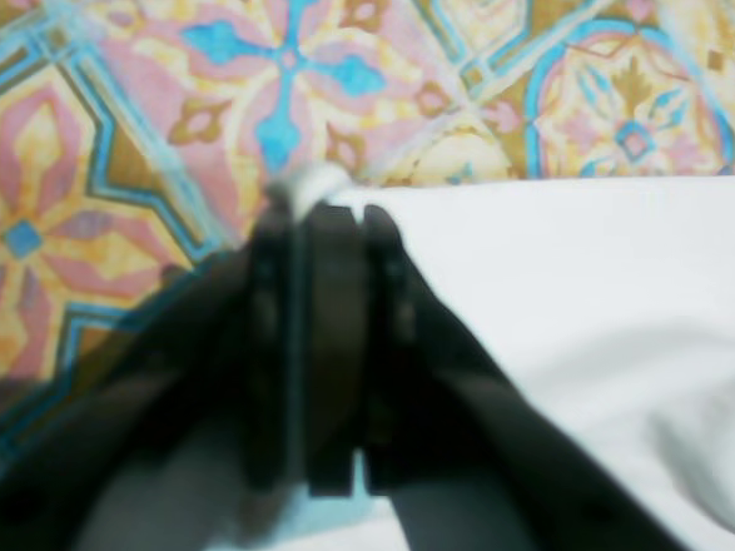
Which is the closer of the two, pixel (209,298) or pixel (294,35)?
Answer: Pixel (209,298).
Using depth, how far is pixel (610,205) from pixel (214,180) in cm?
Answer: About 12.4 cm.
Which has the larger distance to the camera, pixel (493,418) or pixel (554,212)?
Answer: Pixel (554,212).
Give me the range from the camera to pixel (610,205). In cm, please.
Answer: About 22.2 cm.
